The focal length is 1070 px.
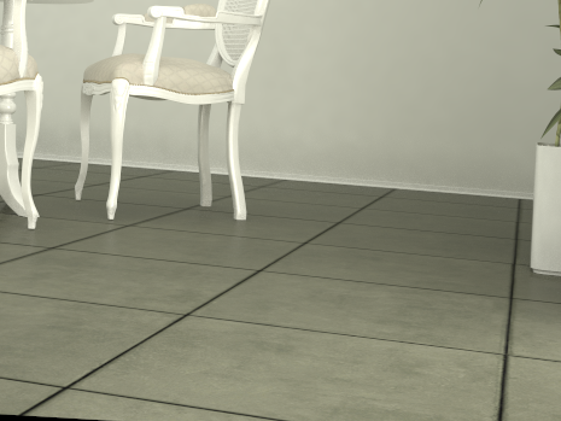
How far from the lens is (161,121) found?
591cm

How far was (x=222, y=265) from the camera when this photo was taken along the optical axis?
111 inches

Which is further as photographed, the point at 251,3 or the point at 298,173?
the point at 298,173

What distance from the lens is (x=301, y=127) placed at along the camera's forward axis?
5740mm

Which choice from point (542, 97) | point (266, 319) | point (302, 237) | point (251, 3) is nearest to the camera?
point (266, 319)

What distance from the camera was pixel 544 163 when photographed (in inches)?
119

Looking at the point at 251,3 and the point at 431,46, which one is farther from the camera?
the point at 431,46

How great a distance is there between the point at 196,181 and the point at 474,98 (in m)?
1.50

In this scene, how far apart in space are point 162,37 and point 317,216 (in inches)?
38.1

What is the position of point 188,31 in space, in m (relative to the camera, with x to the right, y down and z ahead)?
(-0.51, -0.98, 5.83)

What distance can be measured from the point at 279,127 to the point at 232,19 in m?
2.12

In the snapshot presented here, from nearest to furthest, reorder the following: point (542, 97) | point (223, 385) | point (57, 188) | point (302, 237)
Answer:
1. point (223, 385)
2. point (302, 237)
3. point (57, 188)
4. point (542, 97)

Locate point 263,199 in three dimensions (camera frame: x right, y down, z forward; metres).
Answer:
(-0.07, -0.05, 4.61)

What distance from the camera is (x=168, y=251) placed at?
2.99 meters

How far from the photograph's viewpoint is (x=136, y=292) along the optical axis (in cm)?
237

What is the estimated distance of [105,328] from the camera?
201cm

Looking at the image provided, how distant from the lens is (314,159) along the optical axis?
574 cm

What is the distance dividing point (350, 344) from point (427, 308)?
45 centimetres

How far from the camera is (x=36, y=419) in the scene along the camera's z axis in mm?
1778

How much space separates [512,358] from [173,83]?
190 cm

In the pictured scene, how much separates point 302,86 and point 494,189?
1.12 metres

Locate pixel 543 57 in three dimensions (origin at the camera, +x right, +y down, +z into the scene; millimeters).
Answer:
(1322, -773, 5433)

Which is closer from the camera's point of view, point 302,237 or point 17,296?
point 17,296
